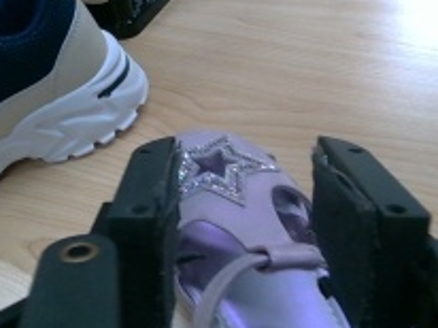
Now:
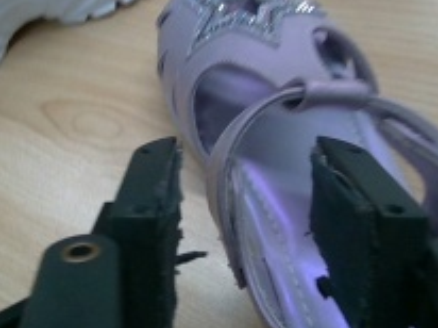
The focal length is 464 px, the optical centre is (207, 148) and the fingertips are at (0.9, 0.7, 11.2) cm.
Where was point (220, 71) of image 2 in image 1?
[197, 227]
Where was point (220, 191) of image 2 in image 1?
out of view
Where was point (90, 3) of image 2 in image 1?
[71, 145]
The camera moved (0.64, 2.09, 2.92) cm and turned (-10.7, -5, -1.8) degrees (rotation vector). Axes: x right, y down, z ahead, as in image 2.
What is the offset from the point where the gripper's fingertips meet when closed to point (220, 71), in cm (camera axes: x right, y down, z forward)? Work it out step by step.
Same point in image 1: (197, 227)
Lens distortion: small
Corrected for the turn = (197, 227) rotated by (10.7, 5, 1.8) degrees = (236, 140)
Disparity in y = 140 − 71 = 69 px
Pixels from centre = 140 − 148 = -8 px
Depth = (focal length × move down − pixels from centre × move ahead) ÷ disparity = (464 × 2.09 − (-8) × 2.92) ÷ 69 = (969.76 − (-23.36)) ÷ 69 = 993.12 ÷ 69 = 14.4 cm
Right of the camera = (x − centre x) × depth ÷ focal length = (220 − 207) × 14.4 ÷ 464 = 0.4 cm
Down from the camera = (y − centre y) × depth ÷ focal length = (71 − 148) × 14.4 ÷ 464 = -2.4 cm
Offset = (right, down, depth) − fingertips = (0.4, -2.4, 14.4) − (0.9, 0.7, 11.2) = (-0.5, -3.1, 3.2) cm
Would closing now pinch that exact spot? no
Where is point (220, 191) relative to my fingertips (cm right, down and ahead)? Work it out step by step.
Same point in image 1: out of view, so can't triangulate
Depth by eye ≈ 11.9 cm
Right of the camera = (x − centre x) × depth ÷ focal length = (220 − 207) × 11.9 ÷ 464 = 0.3 cm
Down from the camera = (y − centre y) × depth ÷ focal length = (191 − 148) × 11.9 ÷ 464 = 1.1 cm
Offset = (right, down, depth) − fingertips = (0.3, 1.1, 11.9) − (0.9, 0.7, 11.2) = (-0.6, 0.4, 0.7) cm
Would closing now pinch that exact spot? yes
